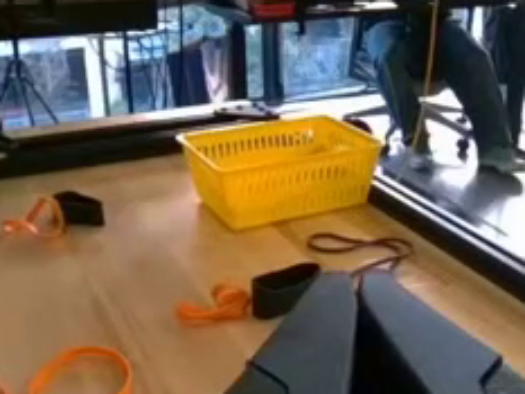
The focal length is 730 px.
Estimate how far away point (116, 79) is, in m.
3.144
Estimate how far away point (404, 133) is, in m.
3.192
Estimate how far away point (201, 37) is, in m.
3.169
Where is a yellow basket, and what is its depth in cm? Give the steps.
Pixel: (285, 167)
Edges: (197, 184), (377, 156)
Size in the image = √((377 - 197)² + (184 - 156)²) = 182 px
Actual size ≈ 15.3 cm
Depth = focal length · actual size / size in the image = 730 · 15.3 / 182 = 61.4 cm
